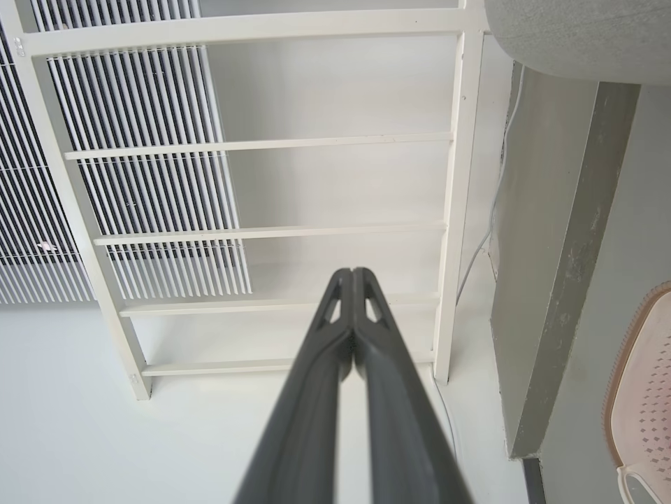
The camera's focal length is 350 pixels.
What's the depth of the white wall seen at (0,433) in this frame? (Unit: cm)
88.2 cm.

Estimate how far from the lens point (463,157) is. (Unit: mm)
692 mm from the camera.

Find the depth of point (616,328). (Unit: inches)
Somewhere near 22.1 in.

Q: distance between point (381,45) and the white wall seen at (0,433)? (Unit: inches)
It comes to 53.7 in.

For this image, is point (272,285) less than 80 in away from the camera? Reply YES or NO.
YES

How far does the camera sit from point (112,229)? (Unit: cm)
Its depth is about 78.1 cm.

